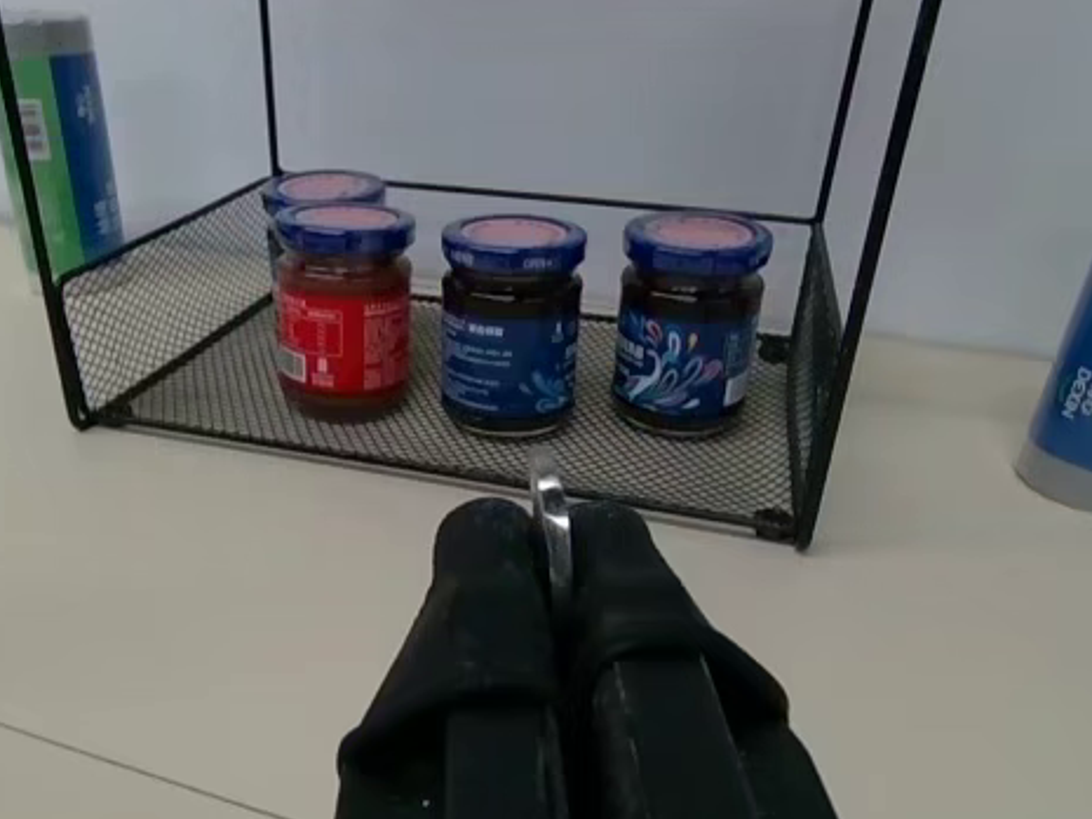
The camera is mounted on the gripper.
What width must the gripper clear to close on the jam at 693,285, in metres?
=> 0.05 m.
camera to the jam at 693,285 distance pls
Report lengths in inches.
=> 14 in.
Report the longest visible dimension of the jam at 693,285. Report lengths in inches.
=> 4 in.
